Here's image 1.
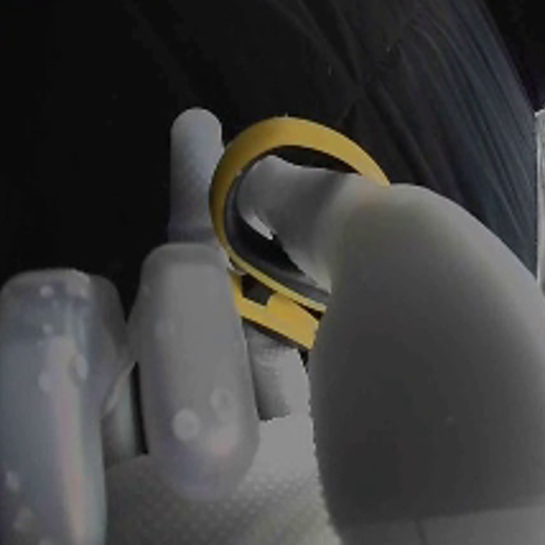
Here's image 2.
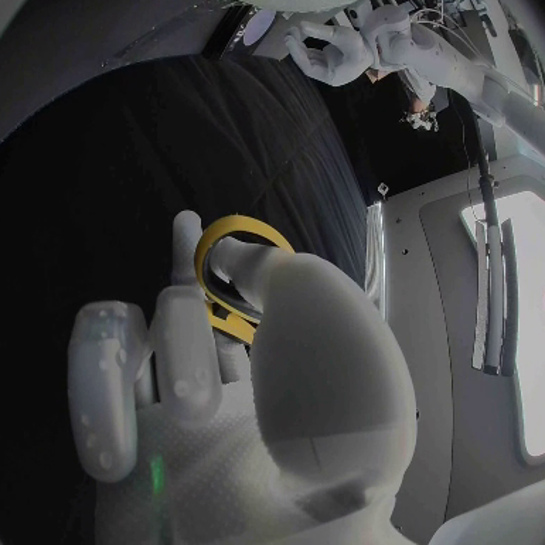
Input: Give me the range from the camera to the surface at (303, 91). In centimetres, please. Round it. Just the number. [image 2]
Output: 148
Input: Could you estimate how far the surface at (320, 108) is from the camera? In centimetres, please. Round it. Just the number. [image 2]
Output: 177
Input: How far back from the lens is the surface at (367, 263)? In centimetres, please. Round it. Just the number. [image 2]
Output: 197
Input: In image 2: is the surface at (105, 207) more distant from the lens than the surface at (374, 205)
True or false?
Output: false
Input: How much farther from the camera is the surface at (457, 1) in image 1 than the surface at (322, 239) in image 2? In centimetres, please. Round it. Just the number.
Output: 23
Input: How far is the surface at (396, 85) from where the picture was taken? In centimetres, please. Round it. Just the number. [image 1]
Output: 91
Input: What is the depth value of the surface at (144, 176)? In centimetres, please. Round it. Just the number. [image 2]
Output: 41
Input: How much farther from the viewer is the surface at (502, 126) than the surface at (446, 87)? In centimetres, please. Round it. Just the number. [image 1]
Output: 36
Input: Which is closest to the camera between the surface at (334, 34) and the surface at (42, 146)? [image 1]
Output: surface at (42, 146)
